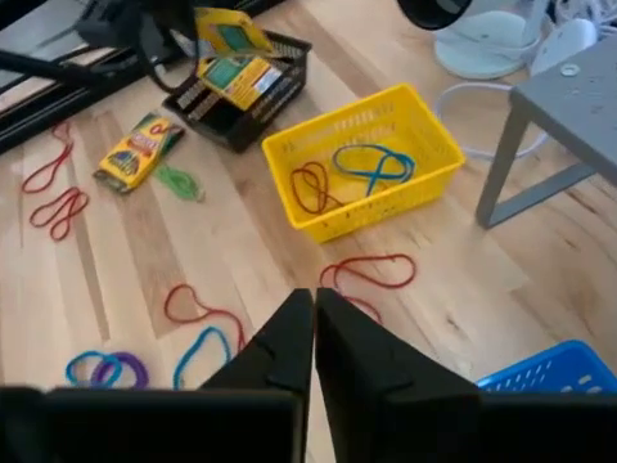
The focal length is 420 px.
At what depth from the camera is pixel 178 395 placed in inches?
1.33

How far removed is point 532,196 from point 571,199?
30mm

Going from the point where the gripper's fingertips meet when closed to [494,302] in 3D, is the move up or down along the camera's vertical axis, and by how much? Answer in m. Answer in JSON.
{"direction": "down", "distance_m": 0.038}

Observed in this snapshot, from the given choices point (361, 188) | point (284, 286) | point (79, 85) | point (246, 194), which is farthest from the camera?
point (79, 85)

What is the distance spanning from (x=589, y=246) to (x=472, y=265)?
0.297 feet

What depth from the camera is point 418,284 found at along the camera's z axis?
1.200 ft

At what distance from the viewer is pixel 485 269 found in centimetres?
36.2

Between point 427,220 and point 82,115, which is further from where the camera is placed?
point 82,115

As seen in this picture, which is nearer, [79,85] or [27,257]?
[27,257]

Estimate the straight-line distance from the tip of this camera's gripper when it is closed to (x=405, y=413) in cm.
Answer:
5.8

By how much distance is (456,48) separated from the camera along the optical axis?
0.491m

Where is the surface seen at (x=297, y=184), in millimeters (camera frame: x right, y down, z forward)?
(-12, -49, 437)

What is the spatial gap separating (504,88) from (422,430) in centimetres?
47.3

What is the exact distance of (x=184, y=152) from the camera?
506 millimetres

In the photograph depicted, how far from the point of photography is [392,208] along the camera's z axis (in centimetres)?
38.8

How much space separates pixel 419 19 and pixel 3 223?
0.547 m

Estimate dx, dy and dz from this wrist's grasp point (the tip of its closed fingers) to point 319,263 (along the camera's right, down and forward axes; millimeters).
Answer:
(8, 10, 284)

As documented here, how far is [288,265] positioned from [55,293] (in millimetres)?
262

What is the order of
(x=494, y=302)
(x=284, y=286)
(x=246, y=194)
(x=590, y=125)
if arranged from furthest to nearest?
(x=246, y=194), (x=284, y=286), (x=494, y=302), (x=590, y=125)

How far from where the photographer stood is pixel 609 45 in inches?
10.16

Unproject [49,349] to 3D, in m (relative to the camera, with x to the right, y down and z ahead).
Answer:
(-0.263, 0.119, 0.399)

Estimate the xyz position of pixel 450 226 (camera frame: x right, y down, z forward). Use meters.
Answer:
(0.127, -0.004, 0.388)

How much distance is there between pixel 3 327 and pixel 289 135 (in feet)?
1.216

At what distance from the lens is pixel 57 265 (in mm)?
453

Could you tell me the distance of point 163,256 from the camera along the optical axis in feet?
1.416

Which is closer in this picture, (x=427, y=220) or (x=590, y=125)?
(x=590, y=125)

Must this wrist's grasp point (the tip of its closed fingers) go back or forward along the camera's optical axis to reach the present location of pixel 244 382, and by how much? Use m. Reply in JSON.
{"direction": "back", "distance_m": 0.051}
